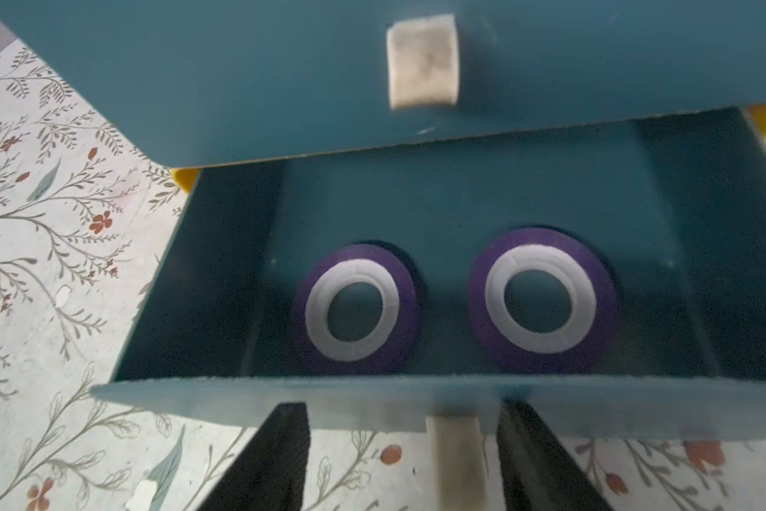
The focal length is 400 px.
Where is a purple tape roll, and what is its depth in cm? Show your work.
Position in the image: (531, 248)
Endpoints: (468, 300), (618, 300)
Size in the image = 618 − 468 = 150 px
Real size ≈ 5.7 cm
Depth = focal length × real size / size in the image = 400 × 5.7 / 150 = 15.2 cm
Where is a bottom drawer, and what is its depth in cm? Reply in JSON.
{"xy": [744, 308], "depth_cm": 12.7}
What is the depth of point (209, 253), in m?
0.158
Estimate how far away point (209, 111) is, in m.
0.110
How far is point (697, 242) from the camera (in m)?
0.151
